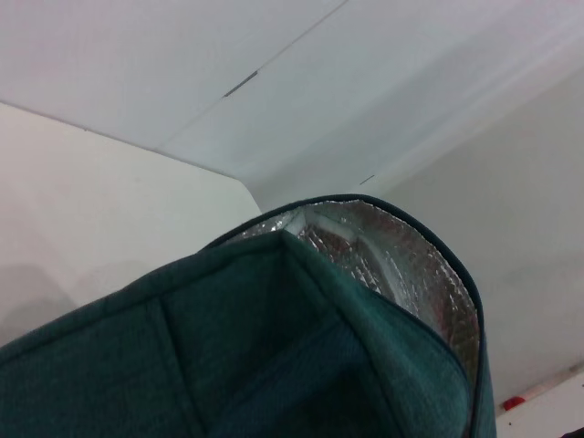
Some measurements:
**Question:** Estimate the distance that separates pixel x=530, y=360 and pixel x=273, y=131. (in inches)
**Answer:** 43

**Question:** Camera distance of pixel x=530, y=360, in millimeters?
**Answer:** 1454

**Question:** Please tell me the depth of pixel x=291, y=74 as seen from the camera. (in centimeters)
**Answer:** 61

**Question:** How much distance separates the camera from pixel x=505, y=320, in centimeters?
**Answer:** 144

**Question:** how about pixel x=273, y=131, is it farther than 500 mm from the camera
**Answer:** Yep

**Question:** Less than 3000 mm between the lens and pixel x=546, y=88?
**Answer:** Yep

